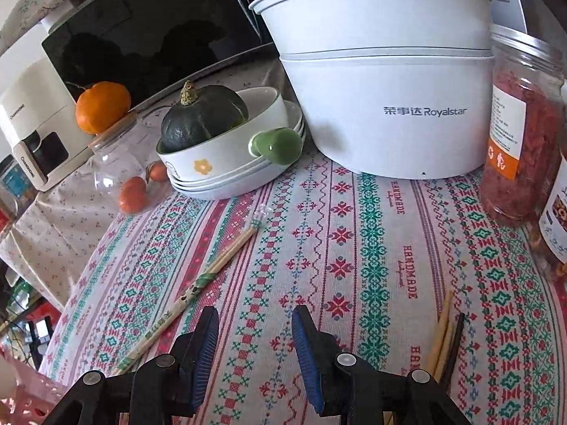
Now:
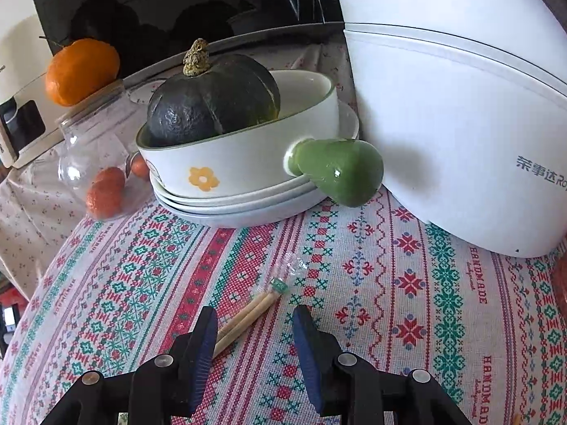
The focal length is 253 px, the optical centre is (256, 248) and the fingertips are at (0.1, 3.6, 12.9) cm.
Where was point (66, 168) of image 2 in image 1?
[101, 179]
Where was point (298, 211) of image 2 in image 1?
[267, 180]
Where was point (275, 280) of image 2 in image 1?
[254, 221]
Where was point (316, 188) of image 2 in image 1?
[272, 162]
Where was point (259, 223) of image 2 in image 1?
[244, 192]
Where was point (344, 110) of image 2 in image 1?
[290, 105]
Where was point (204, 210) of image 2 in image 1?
[207, 186]
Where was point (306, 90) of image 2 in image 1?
[263, 99]
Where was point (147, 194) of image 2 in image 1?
[165, 191]
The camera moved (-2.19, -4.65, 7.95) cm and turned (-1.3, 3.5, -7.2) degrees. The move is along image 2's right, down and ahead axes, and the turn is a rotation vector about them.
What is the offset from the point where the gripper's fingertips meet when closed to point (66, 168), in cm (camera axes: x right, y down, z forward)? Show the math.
In image 1: (101, 179)
Lens distortion: too large to triangulate
Estimated depth ≈ 19.8 cm
Right of the camera ≈ -19.8 cm
Down from the camera ≈ -8.4 cm
From the fingertips = (right, down, depth) - fingertips = (-19.8, -8.4, 19.8) - (0.1, 3.6, 12.9) = (-19.9, -12.0, 6.9) cm
Would the fingertips close on that exact spot? no
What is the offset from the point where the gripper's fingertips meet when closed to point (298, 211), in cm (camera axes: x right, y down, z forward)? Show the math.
In image 1: (267, 180)
Lens distortion: small
With the camera's turn undone = (267, 180) rotated by (1.3, -3.5, 7.2) degrees = (260, 175)
Shift in x = 260 - 298 = -38 px
Pixels from centre = 260 - 256 = 4 px
Depth = (focal length * move right - pixels from centre * move ahead) / shift = (253 * (-2.19) - 4 * 7.95) / (-38) = (-554.07 - 31.8) / (-38) = -585.87 / (-38) = 15.4 cm
Right of the camera = (x - centre x) * depth / focal length = (298 - 256) * 15.4 / 253 = 2.6 cm
Down from the camera = (y - centre y) * depth / focal length = (211 - 248) * 15.4 / 253 = -2.3 cm
From the fingertips = (right, down, depth) - fingertips = (2.6, -2.3, 15.4) - (0.1, 3.6, 12.9) = (2.5, -5.9, 2.5) cm
Would the fingertips close on that exact spot? no
